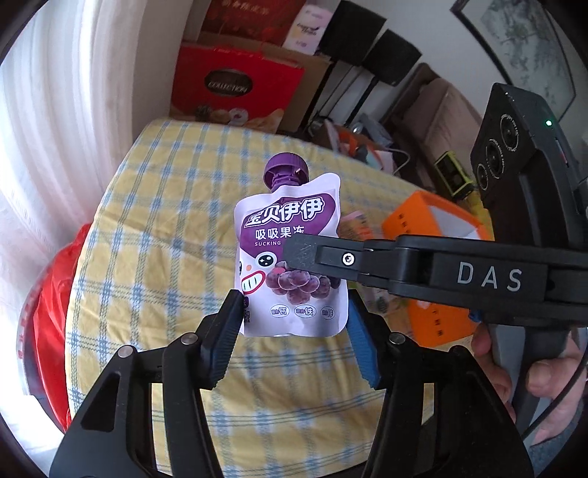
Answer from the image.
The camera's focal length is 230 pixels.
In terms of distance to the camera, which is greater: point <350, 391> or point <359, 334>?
The more distant is point <350, 391>.
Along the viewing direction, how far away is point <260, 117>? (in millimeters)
Around 528 mm.
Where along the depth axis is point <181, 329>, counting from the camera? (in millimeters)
141 mm.
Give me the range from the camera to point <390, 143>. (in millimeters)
869 mm, roughly.
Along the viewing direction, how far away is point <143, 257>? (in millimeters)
It's roughly 155 mm from the lens.
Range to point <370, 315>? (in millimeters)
About 91 mm.
